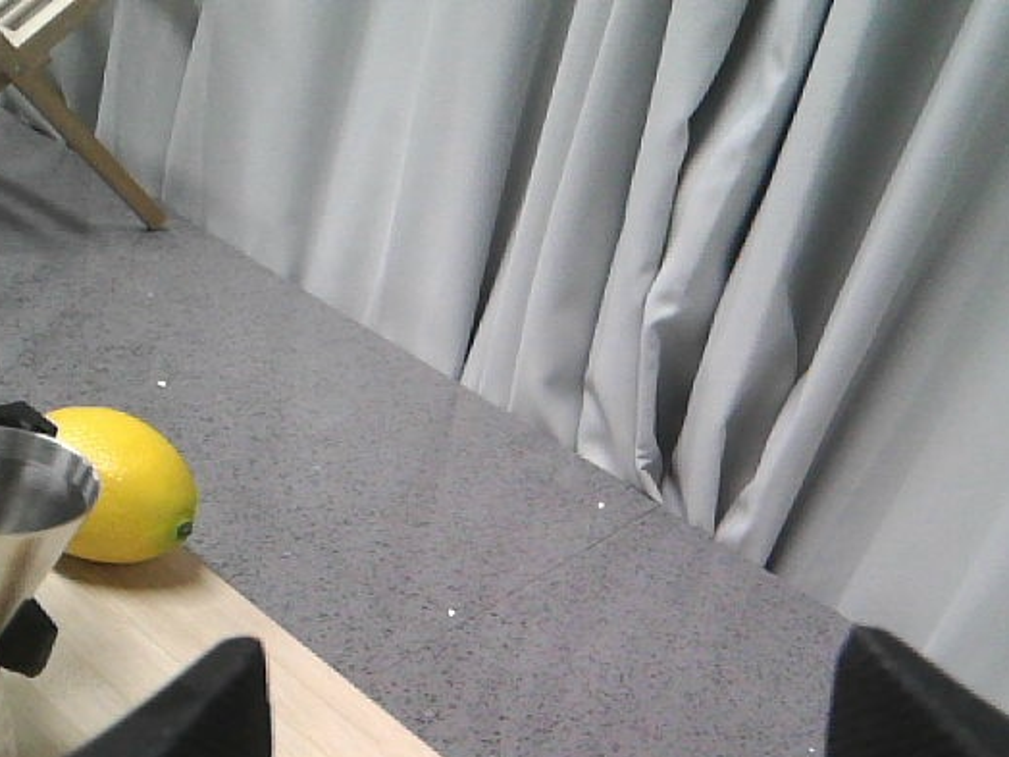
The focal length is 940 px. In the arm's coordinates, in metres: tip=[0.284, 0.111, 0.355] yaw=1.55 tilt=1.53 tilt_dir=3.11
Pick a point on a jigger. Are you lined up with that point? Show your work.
Jigger: pixel (22, 492)
Where the gripper would land, going straight down: below the picture
Gap right in the picture ≈ -0.133 m
Gap up in the picture ≈ 0.144 m
Picture right, in the arm's axes = (cos(yaw), sin(yaw)) = (cos(1.55), sin(1.55)) = (0.021, 1.000)
Picture up, in the arm's axes = (-sin(yaw), cos(yaw)) = (-1.000, 0.021)
Move = gap right · picture right + gap up · picture up = -0.133 · (0.021, 1.000) + 0.144 · (-1.000, 0.021) = (-0.147, -0.130) m
Target = tip + move = (0.284, 0.111) + (-0.147, -0.130) = (0.137, -0.019) m
Length of the move = √((-0.147)² + (-0.130)²) = 0.196 m
Lined up (within 0.02 m)? 0.196 ≥ 0.02, so no
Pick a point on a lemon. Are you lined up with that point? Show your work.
Lemon: pixel (141, 519)
Where the gripper would land, going straight down: below the picture
Gap right in the picture ≈ -0.141 m
Gap up in the picture ≈ 0.267 m
Picture right, in the arm's axes = (cos(yaw), sin(yaw)) = (cos(1.55), sin(1.55)) = (0.021, 1.000)
Picture up, in the arm's axes = (-sin(yaw), cos(yaw)) = (-1.000, 0.021)
Move = gap right · picture right + gap up · picture up = -0.141 · (0.021, 1.000) + 0.267 · (-1.000, 0.021) = (-0.270, -0.135) m
Target = tip + move = (0.284, 0.111) + (-0.270, -0.135) = (0.014, -0.024) m
Length of the move = √((-0.270)² + (-0.135)²) = 0.302 m
Lined up (within 0.02 m)? 0.302 ≥ 0.02, so no
